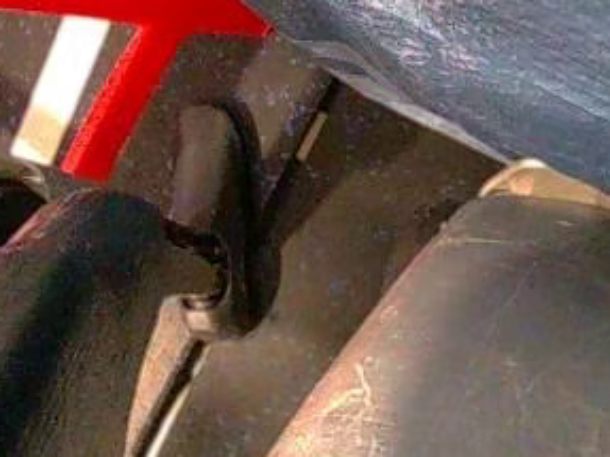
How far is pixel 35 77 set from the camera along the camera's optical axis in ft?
2.457

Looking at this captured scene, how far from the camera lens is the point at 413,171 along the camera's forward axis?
2.015ft

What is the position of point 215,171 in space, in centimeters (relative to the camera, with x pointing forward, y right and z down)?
(65.8, -6.8, -4.5)

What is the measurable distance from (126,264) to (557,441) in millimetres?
80

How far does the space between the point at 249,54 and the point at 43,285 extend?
0.596 m

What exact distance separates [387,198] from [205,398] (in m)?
0.236

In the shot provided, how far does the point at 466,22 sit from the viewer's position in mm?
150

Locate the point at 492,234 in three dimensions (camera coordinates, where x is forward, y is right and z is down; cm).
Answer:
(21.7, 4.7, 0.1)

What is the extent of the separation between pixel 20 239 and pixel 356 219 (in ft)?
1.844

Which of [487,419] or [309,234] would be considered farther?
[309,234]

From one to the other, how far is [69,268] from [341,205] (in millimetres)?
568

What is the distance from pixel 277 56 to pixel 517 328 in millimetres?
508

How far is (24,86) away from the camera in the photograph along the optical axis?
756 millimetres

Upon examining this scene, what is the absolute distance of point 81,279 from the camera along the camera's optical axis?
79mm

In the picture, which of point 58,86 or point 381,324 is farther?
point 58,86

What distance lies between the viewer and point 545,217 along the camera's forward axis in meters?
0.234

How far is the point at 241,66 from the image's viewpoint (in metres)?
0.660

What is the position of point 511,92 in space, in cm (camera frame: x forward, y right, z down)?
(16.6, 4.1, -2.7)

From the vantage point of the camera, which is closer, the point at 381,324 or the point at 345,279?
the point at 381,324

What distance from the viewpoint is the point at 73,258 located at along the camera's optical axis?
8.0 centimetres

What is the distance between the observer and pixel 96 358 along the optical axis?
0.077 metres
